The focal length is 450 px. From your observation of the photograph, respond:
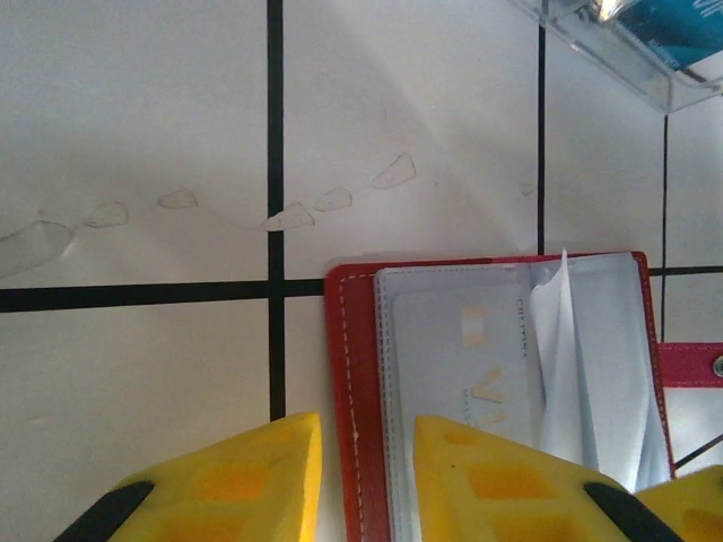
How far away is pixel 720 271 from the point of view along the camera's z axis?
0.835 feet

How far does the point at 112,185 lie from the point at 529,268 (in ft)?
0.40

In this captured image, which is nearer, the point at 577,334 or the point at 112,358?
the point at 112,358

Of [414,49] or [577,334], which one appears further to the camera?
[577,334]

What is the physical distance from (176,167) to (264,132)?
21mm

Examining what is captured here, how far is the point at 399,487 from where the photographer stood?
4.66 inches

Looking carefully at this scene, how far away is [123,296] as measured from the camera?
83 millimetres

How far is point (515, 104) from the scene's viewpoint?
0.480 feet

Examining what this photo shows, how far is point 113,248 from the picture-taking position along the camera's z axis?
82mm

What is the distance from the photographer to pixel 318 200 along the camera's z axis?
0.347ft

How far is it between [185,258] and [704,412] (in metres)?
0.28

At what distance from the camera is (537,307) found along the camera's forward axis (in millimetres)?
143

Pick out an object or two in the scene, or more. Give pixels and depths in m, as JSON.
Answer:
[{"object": "card", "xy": [475, 374], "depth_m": 0.128}]

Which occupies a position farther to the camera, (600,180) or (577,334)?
(600,180)

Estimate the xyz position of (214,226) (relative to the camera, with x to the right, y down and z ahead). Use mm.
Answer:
(-30, -10, 92)

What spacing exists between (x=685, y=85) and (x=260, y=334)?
240mm

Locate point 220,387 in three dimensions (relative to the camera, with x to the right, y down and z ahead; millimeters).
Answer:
(-29, 24, 94)

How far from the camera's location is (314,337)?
106mm
